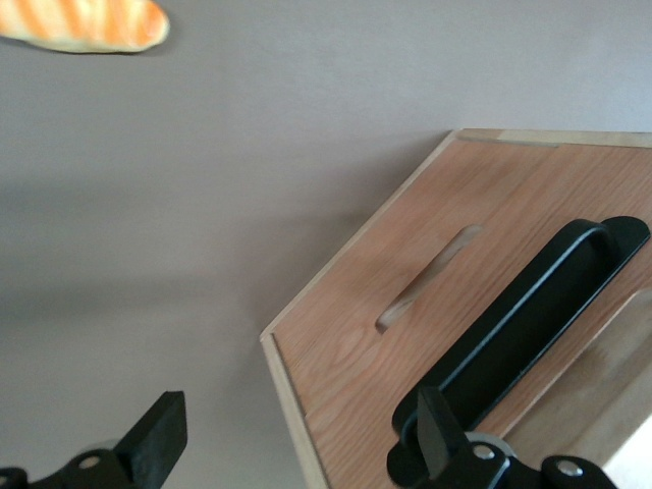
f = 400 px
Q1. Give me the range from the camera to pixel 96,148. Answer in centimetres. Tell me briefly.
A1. 34.5 cm from the camera.

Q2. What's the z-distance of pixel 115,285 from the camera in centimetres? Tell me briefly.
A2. About 38.5 cm from the camera.

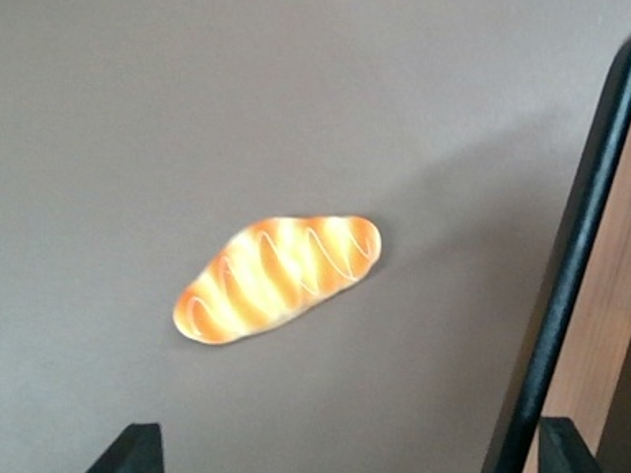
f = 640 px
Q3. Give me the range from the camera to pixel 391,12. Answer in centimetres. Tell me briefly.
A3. 41.5 cm from the camera.

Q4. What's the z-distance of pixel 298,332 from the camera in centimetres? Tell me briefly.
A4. About 41.1 cm from the camera.

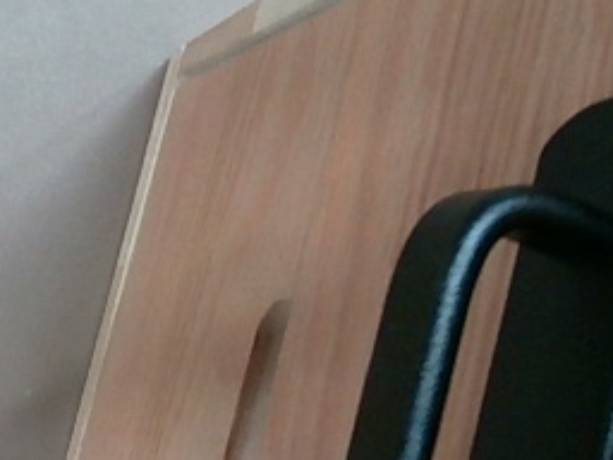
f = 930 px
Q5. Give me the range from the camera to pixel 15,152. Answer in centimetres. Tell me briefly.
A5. 36.0 cm from the camera.

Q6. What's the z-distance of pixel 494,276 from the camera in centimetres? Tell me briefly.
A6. About 18.1 cm from the camera.

